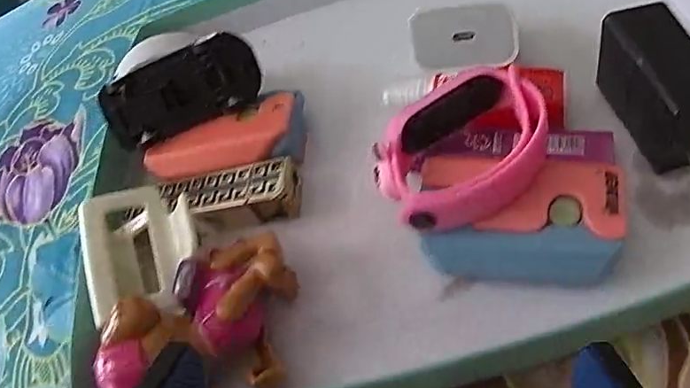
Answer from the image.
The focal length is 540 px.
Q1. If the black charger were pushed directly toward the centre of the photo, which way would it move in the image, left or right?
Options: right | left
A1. left

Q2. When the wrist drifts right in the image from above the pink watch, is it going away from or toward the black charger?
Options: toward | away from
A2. toward

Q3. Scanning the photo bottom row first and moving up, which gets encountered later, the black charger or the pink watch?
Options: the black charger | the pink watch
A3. the black charger

